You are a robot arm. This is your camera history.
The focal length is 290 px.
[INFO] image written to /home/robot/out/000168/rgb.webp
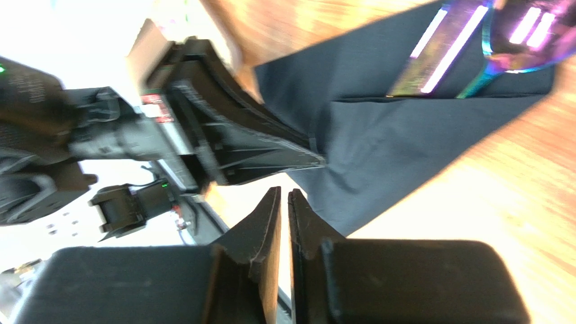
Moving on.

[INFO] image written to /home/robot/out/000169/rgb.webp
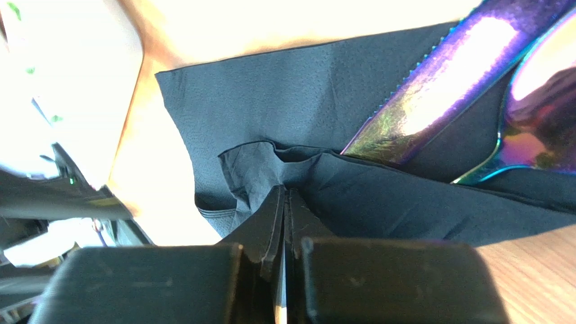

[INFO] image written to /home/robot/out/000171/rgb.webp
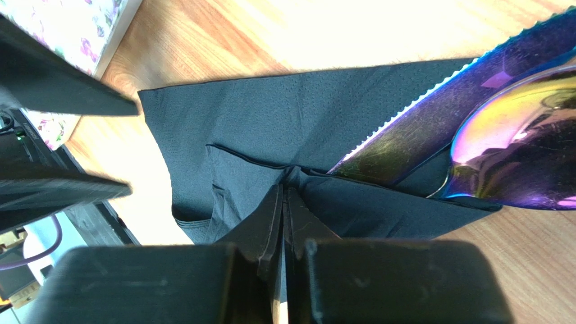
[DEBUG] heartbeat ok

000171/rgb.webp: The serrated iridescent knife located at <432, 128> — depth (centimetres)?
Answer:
9.9 centimetres
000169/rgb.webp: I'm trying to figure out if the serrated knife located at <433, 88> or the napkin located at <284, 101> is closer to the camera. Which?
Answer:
the serrated knife
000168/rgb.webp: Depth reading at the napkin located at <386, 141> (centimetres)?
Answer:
18.9 centimetres
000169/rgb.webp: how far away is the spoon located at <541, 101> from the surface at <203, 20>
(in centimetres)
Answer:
13.9 centimetres
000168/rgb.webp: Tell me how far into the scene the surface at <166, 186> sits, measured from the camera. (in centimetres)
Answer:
56.0 centimetres
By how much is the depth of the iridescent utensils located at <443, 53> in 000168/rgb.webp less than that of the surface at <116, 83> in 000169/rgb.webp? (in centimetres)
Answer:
8.3 centimetres
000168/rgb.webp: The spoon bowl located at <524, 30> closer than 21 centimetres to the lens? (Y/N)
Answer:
Y
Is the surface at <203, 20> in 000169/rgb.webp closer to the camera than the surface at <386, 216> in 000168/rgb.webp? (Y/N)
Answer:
Y
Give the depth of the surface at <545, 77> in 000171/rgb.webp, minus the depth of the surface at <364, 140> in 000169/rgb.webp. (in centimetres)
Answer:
-3.5 centimetres
